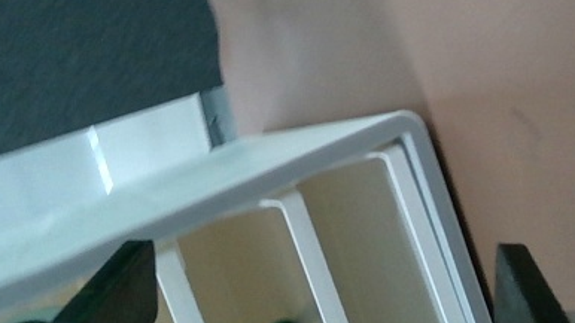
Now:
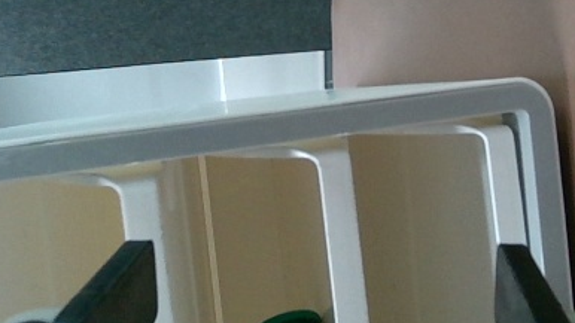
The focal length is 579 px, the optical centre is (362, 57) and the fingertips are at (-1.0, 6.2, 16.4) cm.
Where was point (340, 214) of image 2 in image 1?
[306, 240]
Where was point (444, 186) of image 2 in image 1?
[367, 199]
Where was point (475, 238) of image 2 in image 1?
[396, 233]
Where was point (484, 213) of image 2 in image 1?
[398, 213]
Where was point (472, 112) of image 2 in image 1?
[375, 142]
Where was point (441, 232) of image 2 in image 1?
[373, 233]
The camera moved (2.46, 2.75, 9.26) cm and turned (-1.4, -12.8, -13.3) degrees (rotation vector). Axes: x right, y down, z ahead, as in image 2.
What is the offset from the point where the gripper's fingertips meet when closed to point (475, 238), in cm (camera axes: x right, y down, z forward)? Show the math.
In image 1: (396, 233)
Lens distortion: small, but the shift is too small to rely on once the turn is undone
Depth by eye: about 24.0 cm
Right of the camera = (x - centre x) * depth / focal length = (475 - 362) * 24.0 / 579 = 4.7 cm
Down from the camera = (y - centre y) * depth / focal length = (238 - 57) * 24.0 / 579 = 7.5 cm
Offset = (right, down, depth) - fingertips = (4.7, 7.5, 24.0) - (-1.0, 6.2, 16.4) = (5.7, 1.3, 7.6) cm
Is that point where the fingertips would close? no
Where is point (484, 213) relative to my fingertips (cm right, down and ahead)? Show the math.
In image 1: (398, 213)
Lens distortion: small
Without the rotation = (398, 213) rotated by (1.4, 12.8, 13.3) degrees = (493, 222)
Shift in x = 493 - 484 = 9 px, too small to triangulate
Depth by eye: about 23.8 cm
Right of the camera = (x - centre x) * depth / focal length = (484 - 362) * 23.8 / 579 = 5.0 cm
Down from the camera = (y - centre y) * depth / focal length = (213 - 57) * 23.8 / 579 = 6.4 cm
Offset = (right, down, depth) - fingertips = (5.0, 6.4, 23.8) - (-1.0, 6.2, 16.4) = (6.0, 0.2, 7.4) cm
Is that point where the fingertips would close? no
